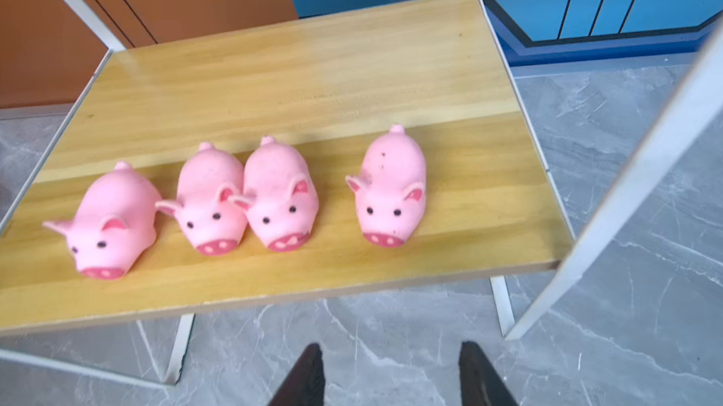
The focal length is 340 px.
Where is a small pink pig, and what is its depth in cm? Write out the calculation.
Location: (387, 185)
Edges: (376, 139), (407, 239)
Size in pixels = sqrt((407 - 376)^2 + (239 - 139)^2) = 105 px
Actual size ≈ 4.2 cm
Distance = focal length * actual size / size in pixels = 340 * 4.2 / 105 = 13.6 cm
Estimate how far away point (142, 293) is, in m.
0.15
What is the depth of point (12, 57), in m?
0.48
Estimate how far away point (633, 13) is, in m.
0.40
